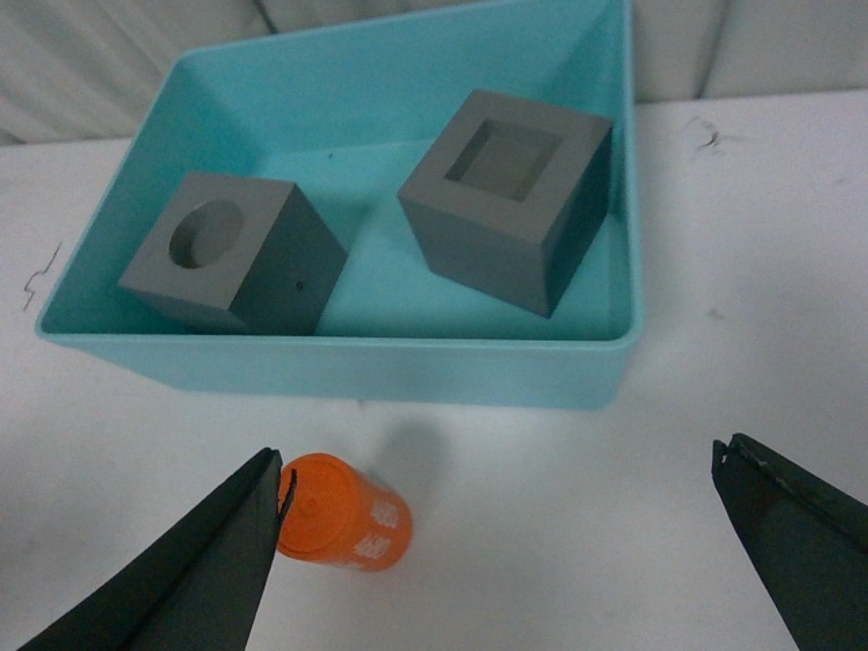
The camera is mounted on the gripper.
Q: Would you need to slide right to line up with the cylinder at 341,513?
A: Nope
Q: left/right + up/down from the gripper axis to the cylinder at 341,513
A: Left 4.8 centimetres; down 11.0 centimetres
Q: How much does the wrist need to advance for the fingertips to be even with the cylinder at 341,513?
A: 8.2 centimetres
